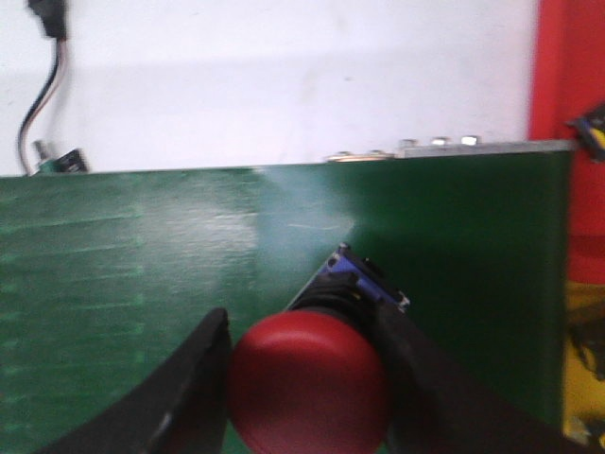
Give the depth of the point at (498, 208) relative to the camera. around 210 mm
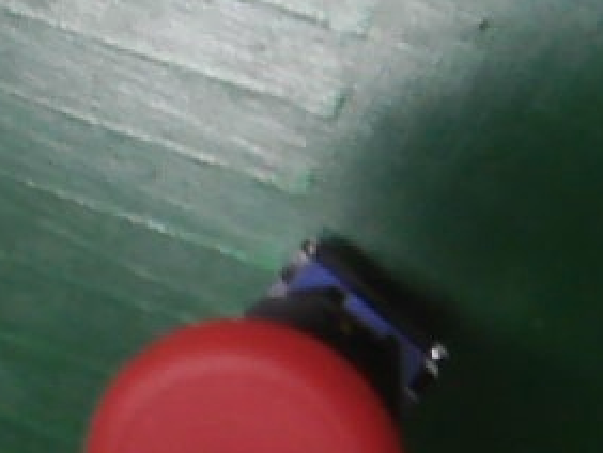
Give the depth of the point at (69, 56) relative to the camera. around 194 mm
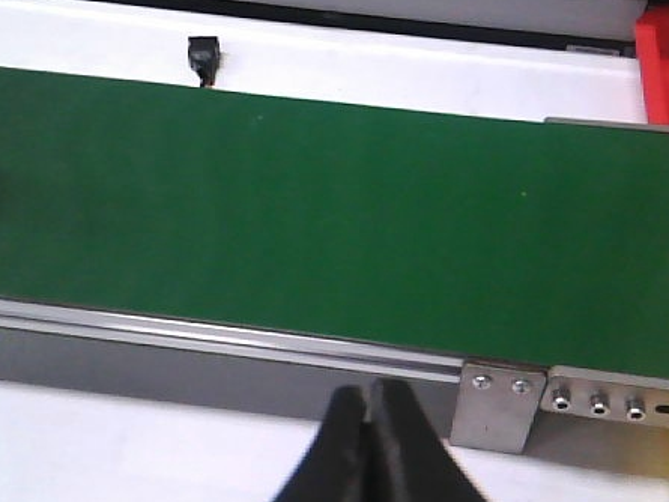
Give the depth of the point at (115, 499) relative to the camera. around 329 mm
